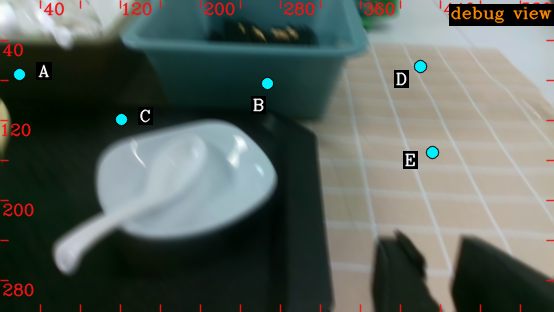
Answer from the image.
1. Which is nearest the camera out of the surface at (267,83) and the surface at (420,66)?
the surface at (267,83)
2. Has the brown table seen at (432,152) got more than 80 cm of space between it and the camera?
no
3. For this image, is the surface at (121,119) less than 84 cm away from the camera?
yes
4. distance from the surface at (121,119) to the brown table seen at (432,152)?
31.1 cm
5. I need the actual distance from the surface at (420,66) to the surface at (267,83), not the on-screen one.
27.1 cm
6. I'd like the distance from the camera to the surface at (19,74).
37.9 cm
